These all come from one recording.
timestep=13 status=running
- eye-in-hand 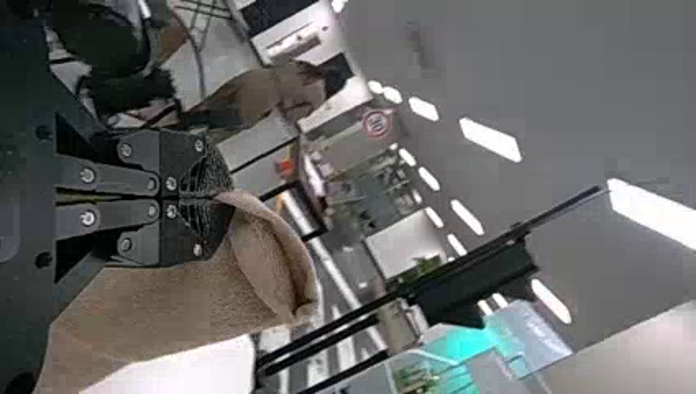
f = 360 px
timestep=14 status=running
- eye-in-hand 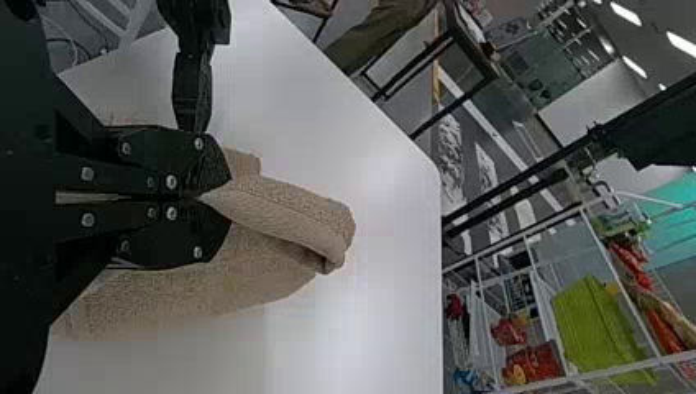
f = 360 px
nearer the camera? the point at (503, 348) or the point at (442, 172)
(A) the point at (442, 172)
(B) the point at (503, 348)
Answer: (B) the point at (503, 348)
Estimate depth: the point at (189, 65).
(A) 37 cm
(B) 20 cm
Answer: (A) 37 cm
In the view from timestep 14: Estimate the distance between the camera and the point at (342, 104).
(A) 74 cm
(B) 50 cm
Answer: (A) 74 cm
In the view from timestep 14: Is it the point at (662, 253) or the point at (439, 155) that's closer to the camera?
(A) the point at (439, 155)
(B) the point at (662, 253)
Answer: (B) the point at (662, 253)
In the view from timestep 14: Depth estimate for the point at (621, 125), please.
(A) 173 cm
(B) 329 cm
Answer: (A) 173 cm
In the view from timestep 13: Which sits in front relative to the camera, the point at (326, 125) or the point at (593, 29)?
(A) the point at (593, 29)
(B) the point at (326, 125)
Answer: (A) the point at (593, 29)
